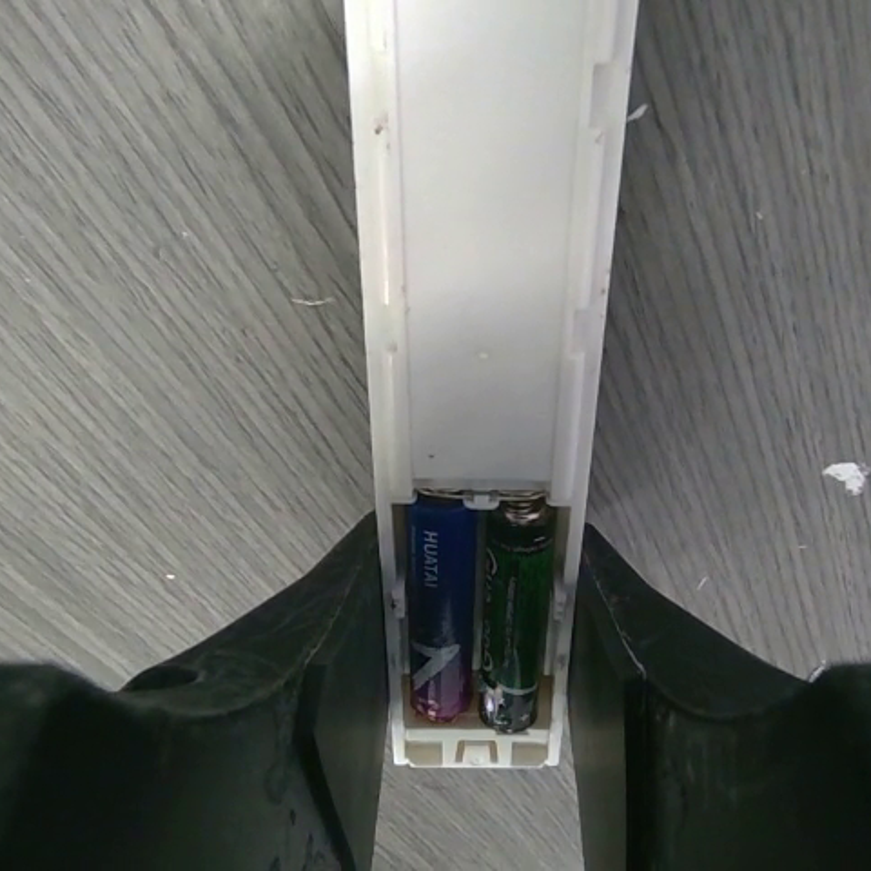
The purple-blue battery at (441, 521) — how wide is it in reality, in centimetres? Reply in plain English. The real width of the purple-blue battery at (441, 521) is roughly 1.0 centimetres.
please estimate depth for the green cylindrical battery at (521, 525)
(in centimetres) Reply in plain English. The camera is separated from the green cylindrical battery at (521, 525) by 11.2 centimetres.
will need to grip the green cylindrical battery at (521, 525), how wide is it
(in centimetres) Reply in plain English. The green cylindrical battery at (521, 525) measures 1.0 centimetres across.
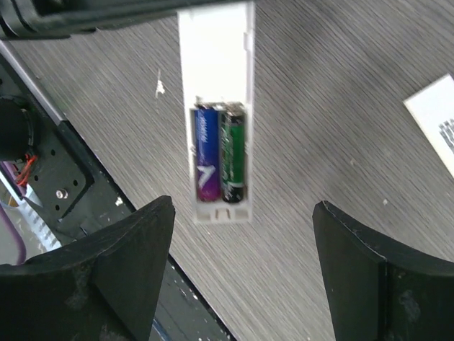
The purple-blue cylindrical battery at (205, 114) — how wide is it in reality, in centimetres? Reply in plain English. The real width of the purple-blue cylindrical battery at (205, 114) is roughly 1.0 centimetres.
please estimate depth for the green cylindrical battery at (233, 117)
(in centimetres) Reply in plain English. The camera is separated from the green cylindrical battery at (233, 117) by 13.3 centimetres.
